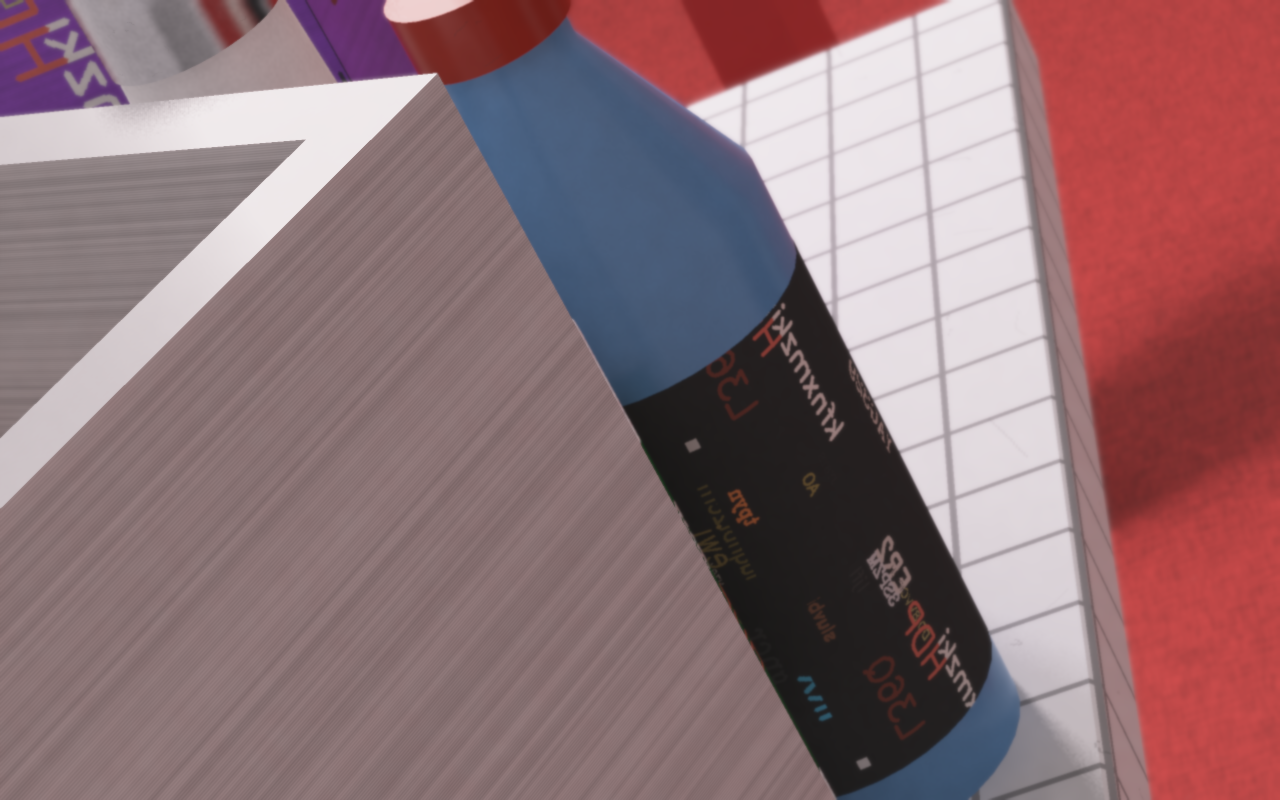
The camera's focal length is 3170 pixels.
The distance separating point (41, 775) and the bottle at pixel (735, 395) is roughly 21.6 cm.
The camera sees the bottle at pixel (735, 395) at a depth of 56.0 cm.
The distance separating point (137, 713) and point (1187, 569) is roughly 167.0 cm.
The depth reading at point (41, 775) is 36.7 cm.
